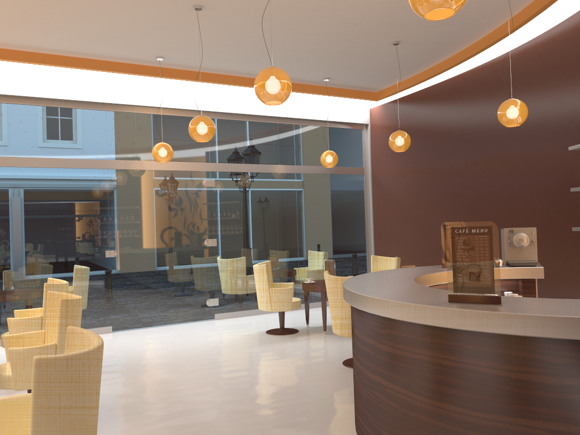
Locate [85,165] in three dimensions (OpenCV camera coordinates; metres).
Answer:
(-3.07, -0.78, 7.54)

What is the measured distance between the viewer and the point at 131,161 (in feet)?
25.8

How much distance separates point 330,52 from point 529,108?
2780 mm

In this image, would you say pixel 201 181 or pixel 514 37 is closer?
pixel 514 37

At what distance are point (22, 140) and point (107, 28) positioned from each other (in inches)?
89.5

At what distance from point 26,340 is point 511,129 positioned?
6251mm

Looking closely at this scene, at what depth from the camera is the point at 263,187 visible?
8917mm

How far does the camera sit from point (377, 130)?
974 cm

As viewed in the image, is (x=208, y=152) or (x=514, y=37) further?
(x=208, y=152)

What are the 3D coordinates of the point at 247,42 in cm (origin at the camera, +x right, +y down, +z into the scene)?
(-57, -234, 670)

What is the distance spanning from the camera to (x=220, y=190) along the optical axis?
8530 mm

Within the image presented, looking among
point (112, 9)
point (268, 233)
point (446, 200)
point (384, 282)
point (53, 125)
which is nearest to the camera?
point (384, 282)

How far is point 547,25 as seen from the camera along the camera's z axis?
616 cm

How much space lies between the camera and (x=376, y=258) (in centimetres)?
807

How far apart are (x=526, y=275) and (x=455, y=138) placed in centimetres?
399

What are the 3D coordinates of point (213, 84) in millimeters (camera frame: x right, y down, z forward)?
(-1241, -2164, 8183)

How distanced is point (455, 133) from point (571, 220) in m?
2.60

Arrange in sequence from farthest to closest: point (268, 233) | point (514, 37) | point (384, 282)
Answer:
point (268, 233) > point (514, 37) > point (384, 282)

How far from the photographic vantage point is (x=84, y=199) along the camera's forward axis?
296 inches

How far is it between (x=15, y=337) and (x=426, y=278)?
3.51 m

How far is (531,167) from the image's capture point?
6.46 m

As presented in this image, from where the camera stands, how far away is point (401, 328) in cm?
275

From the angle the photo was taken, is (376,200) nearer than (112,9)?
No
